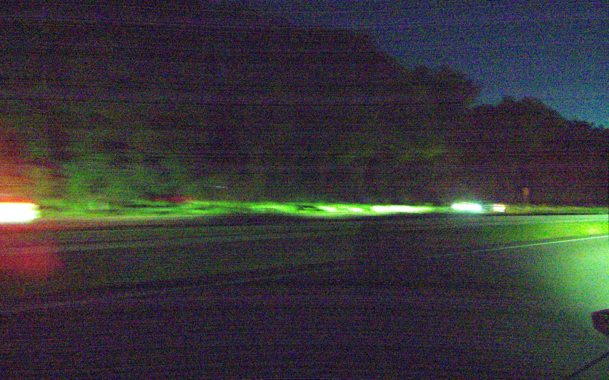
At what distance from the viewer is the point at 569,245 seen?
9849 mm

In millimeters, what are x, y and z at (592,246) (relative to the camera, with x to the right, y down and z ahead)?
(8870, 1631, 9712)

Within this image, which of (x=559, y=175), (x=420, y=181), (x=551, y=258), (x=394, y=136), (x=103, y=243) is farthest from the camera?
(x=559, y=175)

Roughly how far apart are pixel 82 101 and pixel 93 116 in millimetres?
1388

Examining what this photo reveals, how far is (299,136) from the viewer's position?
92.1 feet

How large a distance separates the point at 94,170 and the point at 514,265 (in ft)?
83.4

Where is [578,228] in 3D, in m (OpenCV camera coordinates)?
(11.45, 1.48, 13.17)

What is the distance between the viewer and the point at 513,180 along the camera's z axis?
50.2m

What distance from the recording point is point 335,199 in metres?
30.9

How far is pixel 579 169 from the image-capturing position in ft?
187

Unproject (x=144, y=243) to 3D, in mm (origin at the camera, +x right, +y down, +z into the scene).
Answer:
(-2757, 843, 5304)

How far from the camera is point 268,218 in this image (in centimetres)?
653

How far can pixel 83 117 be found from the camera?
19.2 m

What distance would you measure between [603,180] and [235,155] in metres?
73.6

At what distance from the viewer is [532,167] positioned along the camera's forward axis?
57625 millimetres

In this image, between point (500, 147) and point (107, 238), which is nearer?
point (107, 238)

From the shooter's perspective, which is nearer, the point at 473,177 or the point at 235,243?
the point at 235,243

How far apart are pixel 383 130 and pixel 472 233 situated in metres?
16.2

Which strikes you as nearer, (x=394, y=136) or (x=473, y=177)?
(x=394, y=136)

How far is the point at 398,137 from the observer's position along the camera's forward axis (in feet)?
84.7

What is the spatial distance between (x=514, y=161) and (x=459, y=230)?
48009mm

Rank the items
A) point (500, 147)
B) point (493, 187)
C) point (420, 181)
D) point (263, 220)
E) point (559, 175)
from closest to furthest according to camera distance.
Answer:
1. point (263, 220)
2. point (420, 181)
3. point (493, 187)
4. point (500, 147)
5. point (559, 175)

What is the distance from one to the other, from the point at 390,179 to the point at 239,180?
1721 cm
